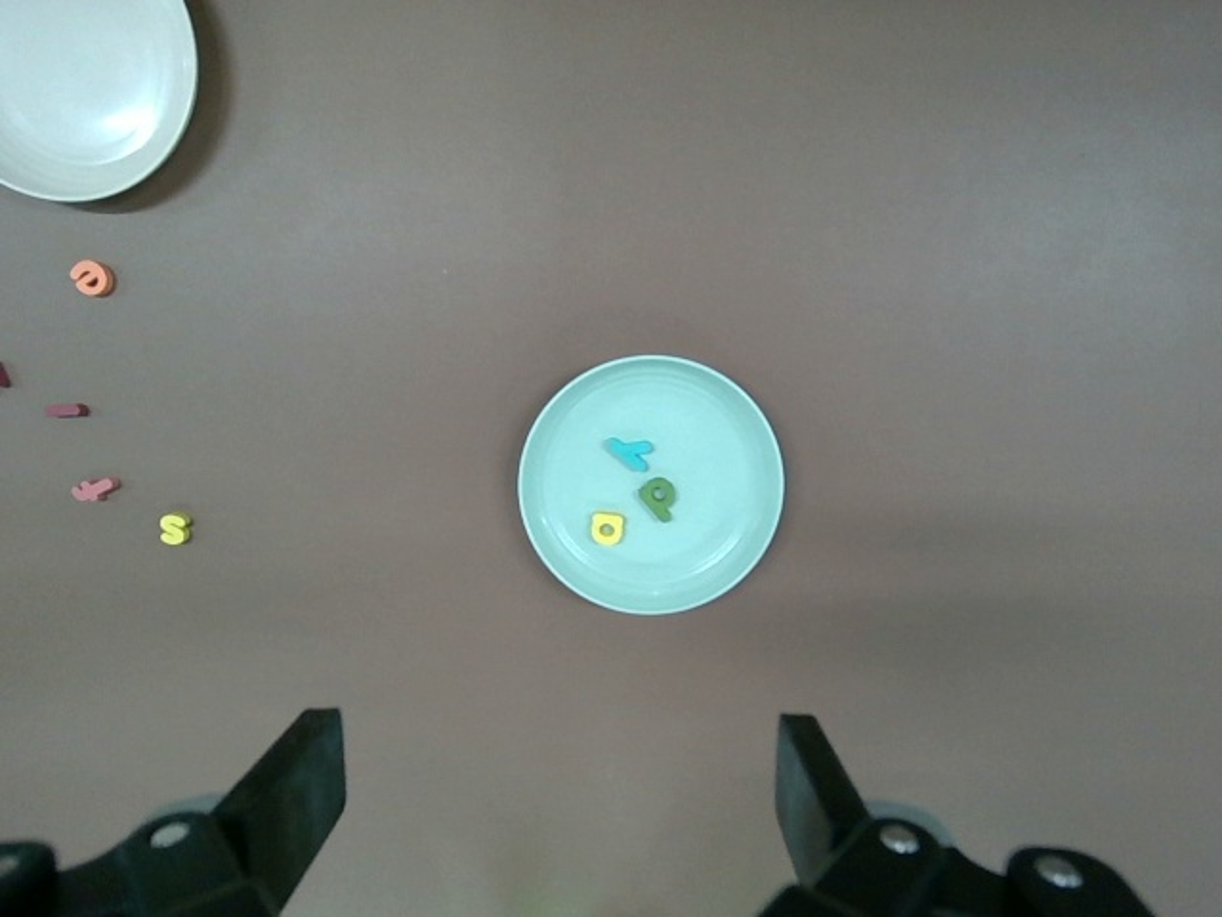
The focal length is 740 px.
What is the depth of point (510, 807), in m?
0.63
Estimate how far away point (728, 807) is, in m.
0.63
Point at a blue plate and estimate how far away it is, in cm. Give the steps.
Position in the image: (652, 476)
Edge pixels: (520, 485), (783, 485)
Apparent span = 783 - 520 = 263 px
Real span: about 19.8 cm
Distance from the camera = focal length * real span / apparent span = 740 * 19.8 / 263 = 55.7 cm
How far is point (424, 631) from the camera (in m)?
0.60
